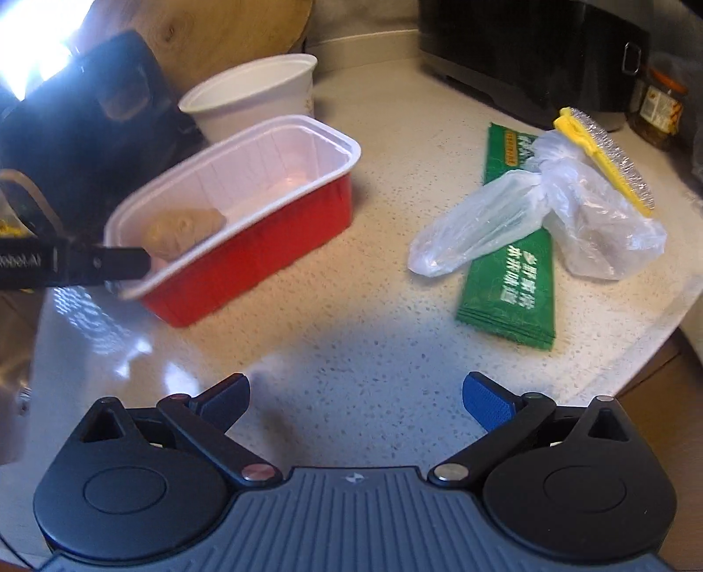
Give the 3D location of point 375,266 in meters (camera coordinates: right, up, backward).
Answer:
(0.012, 0.020, -0.209)

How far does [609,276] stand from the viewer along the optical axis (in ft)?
0.533

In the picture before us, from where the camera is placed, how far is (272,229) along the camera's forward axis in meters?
0.184

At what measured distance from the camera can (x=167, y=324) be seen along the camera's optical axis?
186 mm

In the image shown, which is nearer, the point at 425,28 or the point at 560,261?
the point at 560,261

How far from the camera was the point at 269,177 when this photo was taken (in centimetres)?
25.8

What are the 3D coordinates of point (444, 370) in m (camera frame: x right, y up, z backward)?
(0.046, -0.038, -0.165)

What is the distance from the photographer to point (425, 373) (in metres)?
0.165

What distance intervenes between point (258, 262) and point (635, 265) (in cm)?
23.9

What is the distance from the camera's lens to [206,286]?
0.596 feet

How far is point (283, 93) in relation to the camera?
24.5cm

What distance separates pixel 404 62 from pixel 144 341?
579 mm

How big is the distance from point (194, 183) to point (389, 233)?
161 mm

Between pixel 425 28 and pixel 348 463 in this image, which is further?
pixel 425 28

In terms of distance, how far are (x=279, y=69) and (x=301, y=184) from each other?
176 millimetres

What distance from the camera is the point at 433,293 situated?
193 millimetres

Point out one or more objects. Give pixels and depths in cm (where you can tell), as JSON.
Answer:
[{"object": "clear plastic bag", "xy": [527, 211]}, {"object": "round wood board", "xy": [229, 31], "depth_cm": 29.0}, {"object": "pale speckled counter", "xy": [351, 352], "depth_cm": 17.7}]
